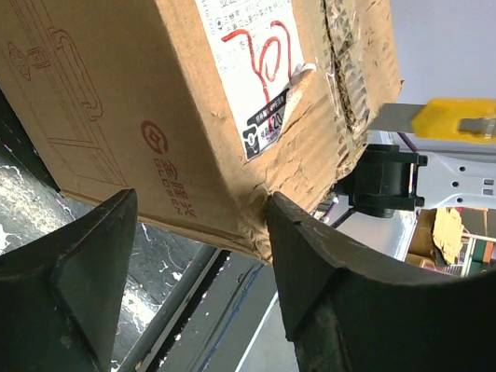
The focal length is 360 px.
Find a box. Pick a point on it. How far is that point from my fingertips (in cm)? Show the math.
Where the fingertips would meet: at (199, 198), depth: about 14.9 cm
Box: at (206, 68), depth: about 11.9 cm
Forward = object depth - fingertip depth = 11.9 - 14.9 = -3.0 cm
Right of the fingertips: about 0.3 cm
Down from the fingertips: about -4.7 cm
Distance = sqrt(forward^2 + right^2 + down^2) = sqrt((-3.0)^2 + 0.3^2 + (-4.7)^2) = 5.6 cm
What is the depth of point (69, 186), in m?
0.26
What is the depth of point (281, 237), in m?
0.12
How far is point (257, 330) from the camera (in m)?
0.47
